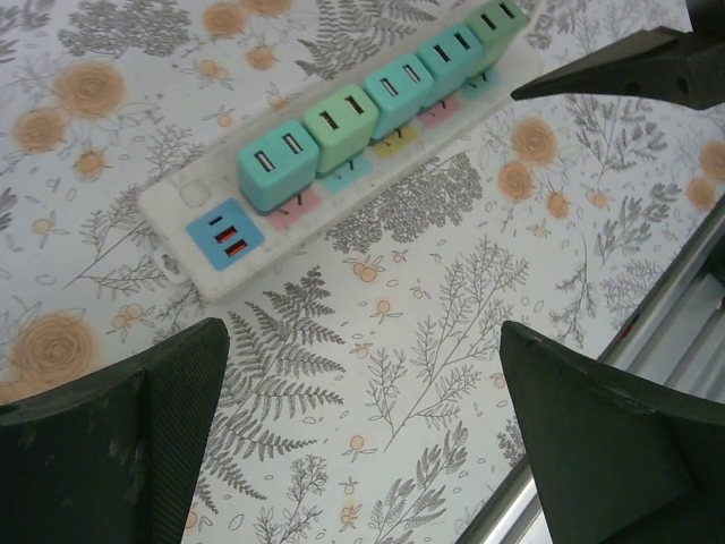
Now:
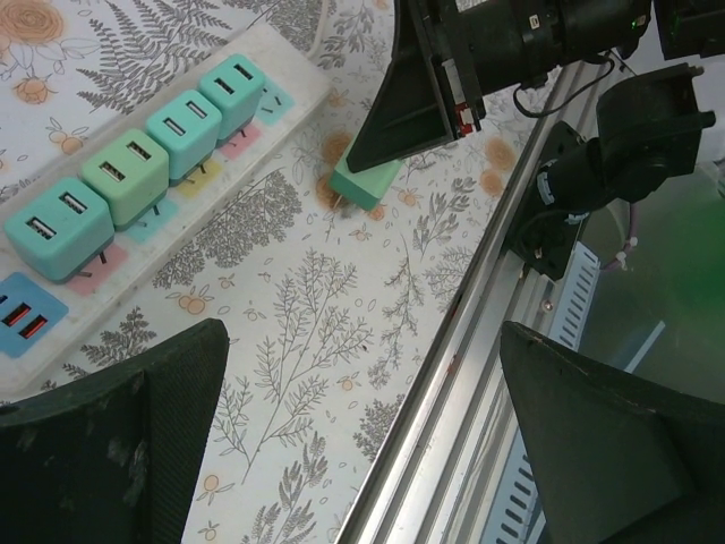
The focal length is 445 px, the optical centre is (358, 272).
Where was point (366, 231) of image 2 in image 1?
[545, 228]
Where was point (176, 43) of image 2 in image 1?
[385, 17]
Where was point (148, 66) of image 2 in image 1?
[358, 39]
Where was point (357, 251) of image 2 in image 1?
[532, 247]
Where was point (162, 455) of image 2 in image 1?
on the gripper
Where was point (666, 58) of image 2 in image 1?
out of view
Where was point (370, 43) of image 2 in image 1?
[582, 24]
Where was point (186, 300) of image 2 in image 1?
[360, 267]
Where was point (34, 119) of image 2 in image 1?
[258, 83]
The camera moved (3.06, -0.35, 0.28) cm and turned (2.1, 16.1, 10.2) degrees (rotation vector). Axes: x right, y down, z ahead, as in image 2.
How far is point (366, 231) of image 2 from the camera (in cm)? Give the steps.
Match in image 1: (545, 228)
Lens distortion: small
Corrected for the turn = (545, 228) rotated by (-2.1, -16.1, -10.2) degrees = (402, 228)
Shift in x = 402 - 366 = 36 px
Pixels from centre = 402 - 358 = 44 px
Depth = (focal length × move right - pixels from centre × move ahead) / shift = (445 × 3.06 - 44 × 0.28) / 36 = (1361.7 - 12.32) / 36 = 1349.38 / 36 = 37.5 cm
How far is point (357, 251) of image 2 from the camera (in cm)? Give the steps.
Match in image 1: (532, 247)
Lens distortion: small
Corrected for the turn = (532, 247) rotated by (-2.1, -16.1, -10.2) degrees = (394, 247)
Shift in x = 394 - 357 = 37 px
Pixels from centre = 394 - 358 = 36 px
Depth = (focal length × move right - pixels from centre × move ahead) / shift = (445 × 3.06 - 36 × 0.28) / 37 = (1361.7 - 10.08) / 37 = 1351.62 / 37 = 36.5 cm
